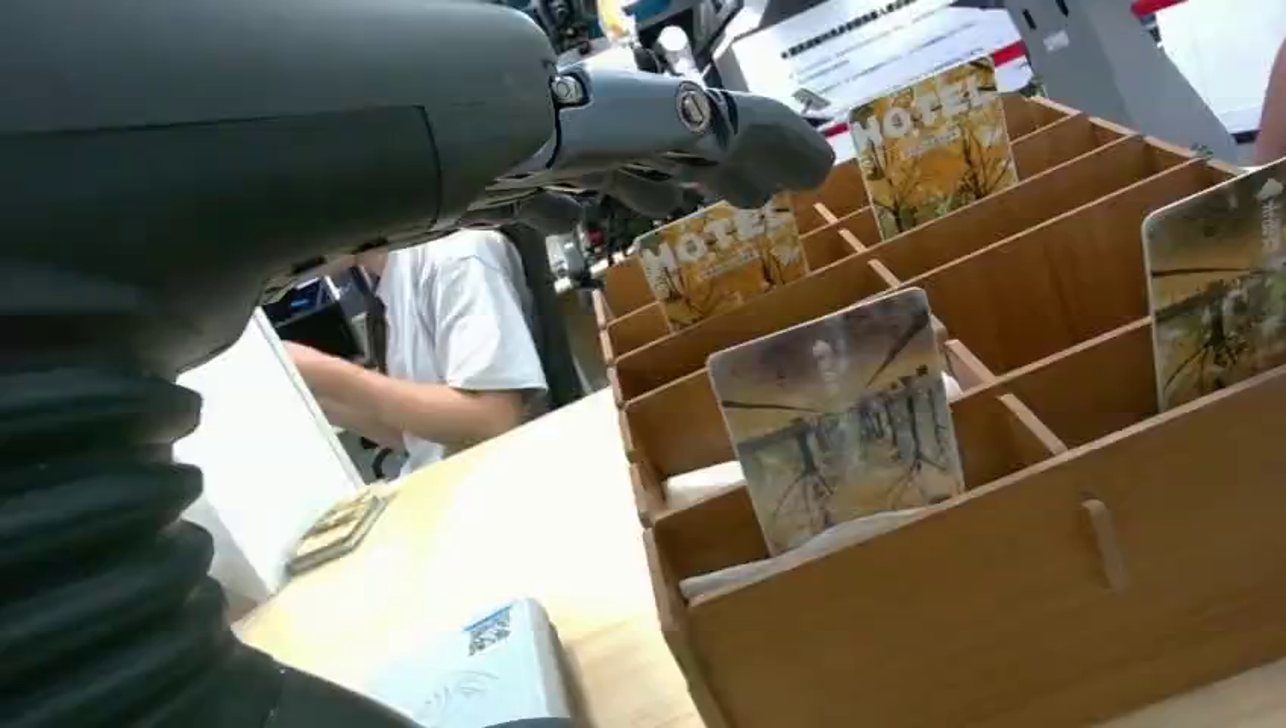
Query: For my lab report, what is the width of the picture card?
Result: 5.0 centimetres
Query: Estimate the camera's range to the picture card.
Result: 15.0 centimetres
